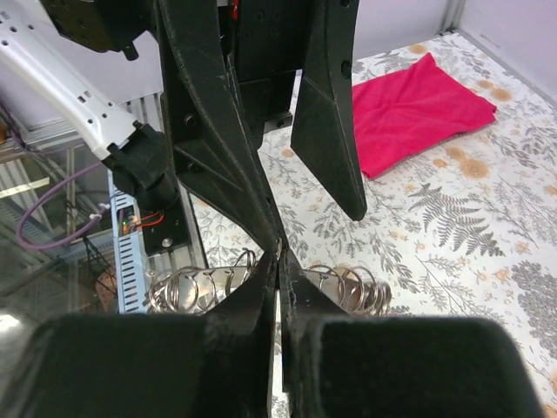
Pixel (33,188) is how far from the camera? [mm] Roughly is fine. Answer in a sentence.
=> In this image, the depth of pixel (33,188) is roughly 620 millimetres.
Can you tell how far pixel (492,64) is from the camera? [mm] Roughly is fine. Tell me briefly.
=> The distance between the lens and pixel (492,64) is 730 millimetres.
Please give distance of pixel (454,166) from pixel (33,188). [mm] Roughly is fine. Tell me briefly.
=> The straight-line distance between pixel (454,166) and pixel (33,188) is 754 millimetres.
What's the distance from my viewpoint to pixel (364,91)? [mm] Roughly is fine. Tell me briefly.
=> Judging by eye, pixel (364,91) is 679 millimetres from the camera.
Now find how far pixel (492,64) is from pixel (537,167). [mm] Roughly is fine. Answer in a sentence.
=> In the real scene, pixel (537,167) and pixel (492,64) are separated by 298 millimetres, point to point.
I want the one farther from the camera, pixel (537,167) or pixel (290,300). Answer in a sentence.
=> Comparing pixel (290,300) and pixel (537,167), the more distant object is pixel (537,167).
